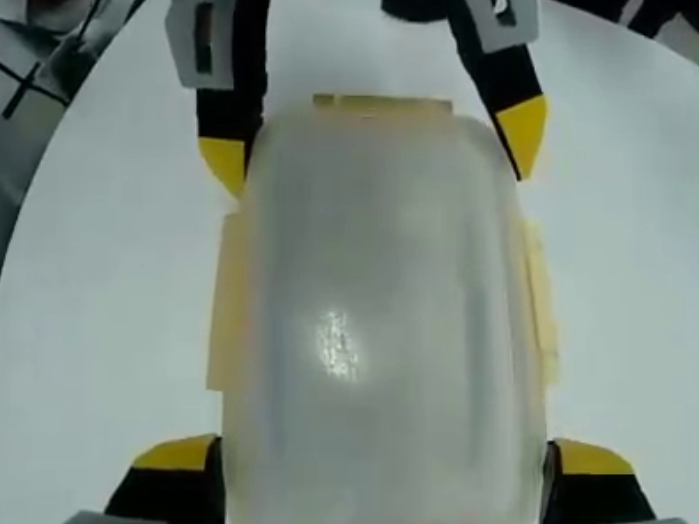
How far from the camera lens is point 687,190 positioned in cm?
23.4

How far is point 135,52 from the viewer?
286 mm

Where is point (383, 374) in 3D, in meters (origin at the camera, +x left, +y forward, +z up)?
(-0.013, 0.143, -0.045)

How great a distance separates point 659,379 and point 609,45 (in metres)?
0.388

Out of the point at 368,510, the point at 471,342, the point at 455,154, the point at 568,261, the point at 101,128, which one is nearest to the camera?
the point at 368,510

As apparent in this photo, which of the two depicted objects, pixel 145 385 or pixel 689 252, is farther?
pixel 689 252

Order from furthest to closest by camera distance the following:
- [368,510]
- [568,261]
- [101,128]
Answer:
[101,128]
[568,261]
[368,510]

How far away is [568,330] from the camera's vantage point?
190 mm

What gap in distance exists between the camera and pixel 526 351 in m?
0.145

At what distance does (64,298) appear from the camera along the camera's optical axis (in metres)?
0.195

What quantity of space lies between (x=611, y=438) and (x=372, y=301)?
17.1 cm

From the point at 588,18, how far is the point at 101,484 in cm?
66.6

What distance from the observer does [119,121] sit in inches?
9.82

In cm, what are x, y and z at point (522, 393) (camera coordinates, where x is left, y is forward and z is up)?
(-7.2, 13.7, -5.6)

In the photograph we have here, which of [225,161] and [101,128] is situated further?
[101,128]

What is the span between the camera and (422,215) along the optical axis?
0.549 feet

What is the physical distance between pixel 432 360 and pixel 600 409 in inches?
4.99

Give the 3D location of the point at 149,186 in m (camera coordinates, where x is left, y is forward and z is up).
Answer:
(0.137, 0.224, 0.050)

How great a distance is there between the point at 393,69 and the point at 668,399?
319 mm

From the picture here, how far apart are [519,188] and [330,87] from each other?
15.5 centimetres

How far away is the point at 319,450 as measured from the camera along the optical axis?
131 mm

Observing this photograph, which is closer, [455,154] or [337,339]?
[337,339]

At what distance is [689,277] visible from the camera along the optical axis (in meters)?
0.202
